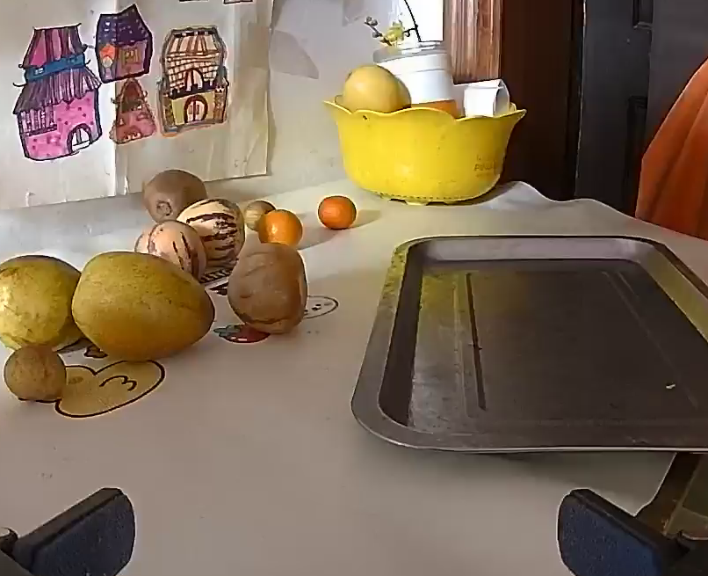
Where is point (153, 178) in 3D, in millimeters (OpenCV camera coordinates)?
(-177, -98, 558)

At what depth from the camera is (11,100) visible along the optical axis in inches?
18.04

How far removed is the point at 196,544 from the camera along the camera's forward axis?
7.70 inches

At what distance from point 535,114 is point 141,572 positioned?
0.776 metres

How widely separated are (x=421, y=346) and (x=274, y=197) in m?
0.386

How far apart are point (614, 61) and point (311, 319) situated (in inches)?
28.24

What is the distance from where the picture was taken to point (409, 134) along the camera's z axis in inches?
23.70

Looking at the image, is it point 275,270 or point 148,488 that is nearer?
point 148,488

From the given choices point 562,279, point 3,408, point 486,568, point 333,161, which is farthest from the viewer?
point 333,161

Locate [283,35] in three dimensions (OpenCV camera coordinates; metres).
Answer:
(-0.074, -0.270, 0.661)

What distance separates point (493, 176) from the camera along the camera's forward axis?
2.154ft

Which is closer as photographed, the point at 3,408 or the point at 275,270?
the point at 3,408

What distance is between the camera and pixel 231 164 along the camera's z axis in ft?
2.119

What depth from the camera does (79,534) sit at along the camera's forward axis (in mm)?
91

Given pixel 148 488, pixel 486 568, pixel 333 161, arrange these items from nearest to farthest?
pixel 486 568, pixel 148 488, pixel 333 161

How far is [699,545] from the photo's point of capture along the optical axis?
0.078 meters

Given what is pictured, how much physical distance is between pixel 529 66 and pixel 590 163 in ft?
0.673

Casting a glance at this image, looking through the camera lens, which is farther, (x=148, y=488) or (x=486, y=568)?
(x=148, y=488)

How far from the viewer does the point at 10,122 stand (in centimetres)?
46.3

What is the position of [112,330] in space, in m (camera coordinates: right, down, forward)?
(-0.115, 0.019, 0.298)

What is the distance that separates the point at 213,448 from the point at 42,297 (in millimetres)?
127

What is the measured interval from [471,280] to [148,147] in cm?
31.6

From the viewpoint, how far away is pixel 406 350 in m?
0.328
